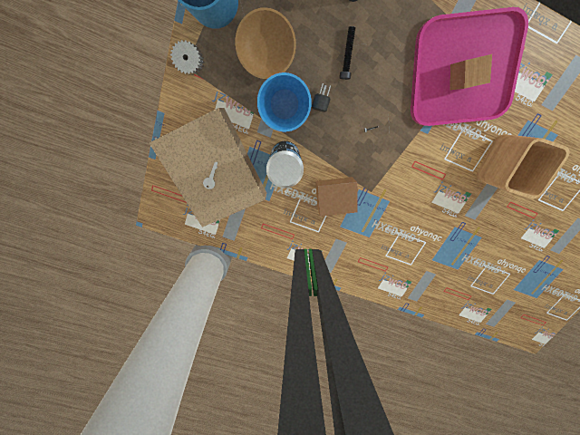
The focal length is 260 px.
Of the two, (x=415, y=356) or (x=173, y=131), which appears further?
(x=415, y=356)

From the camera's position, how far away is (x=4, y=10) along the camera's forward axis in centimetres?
112.8

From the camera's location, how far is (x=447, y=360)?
197.4 centimetres

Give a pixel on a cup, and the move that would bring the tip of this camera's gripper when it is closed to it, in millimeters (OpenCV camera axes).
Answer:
(284, 101), offset (-19, -218, 318)

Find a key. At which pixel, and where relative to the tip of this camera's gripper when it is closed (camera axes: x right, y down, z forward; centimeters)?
(210, 179), offset (-14.8, -8.4, 32.2)

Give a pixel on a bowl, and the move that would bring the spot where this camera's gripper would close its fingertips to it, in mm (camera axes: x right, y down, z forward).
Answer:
[265,43], offset (-49, -297, 284)

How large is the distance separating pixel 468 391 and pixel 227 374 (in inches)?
75.84

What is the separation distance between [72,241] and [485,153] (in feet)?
6.502

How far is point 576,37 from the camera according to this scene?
42.7 cm

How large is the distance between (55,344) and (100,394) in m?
0.559

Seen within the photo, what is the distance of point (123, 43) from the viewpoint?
1179 millimetres

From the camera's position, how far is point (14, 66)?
120.8cm

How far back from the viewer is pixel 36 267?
1.617 meters

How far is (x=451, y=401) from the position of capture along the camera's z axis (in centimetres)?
215.9

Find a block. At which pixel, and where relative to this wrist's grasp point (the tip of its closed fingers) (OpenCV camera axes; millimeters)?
(336, 196), offset (77, -57, 347)

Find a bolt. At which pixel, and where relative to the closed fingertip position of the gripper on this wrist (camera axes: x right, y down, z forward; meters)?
(348, 54), offset (0.084, -0.278, 0.283)

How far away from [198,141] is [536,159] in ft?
1.962

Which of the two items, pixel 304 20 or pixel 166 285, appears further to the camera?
pixel 166 285

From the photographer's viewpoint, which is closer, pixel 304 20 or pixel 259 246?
pixel 304 20

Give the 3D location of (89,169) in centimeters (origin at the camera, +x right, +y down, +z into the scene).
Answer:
(-106.6, -25.7, 139.1)

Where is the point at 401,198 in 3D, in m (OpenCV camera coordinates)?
(0.224, -0.037, 0.528)

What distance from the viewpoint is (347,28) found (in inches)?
16.43

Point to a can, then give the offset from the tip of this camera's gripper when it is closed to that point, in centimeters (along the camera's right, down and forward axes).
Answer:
(285,165), offset (-1.6, -9.0, 23.0)
